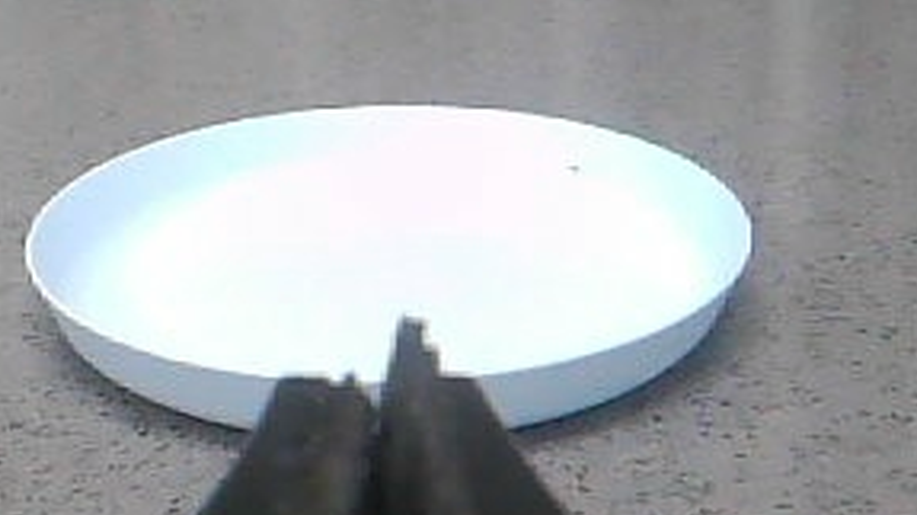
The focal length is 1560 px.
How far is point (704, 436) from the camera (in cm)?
33.9
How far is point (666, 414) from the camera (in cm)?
34.8
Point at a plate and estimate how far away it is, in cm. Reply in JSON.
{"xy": [234, 257], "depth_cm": 43.5}
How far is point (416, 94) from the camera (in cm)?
58.2
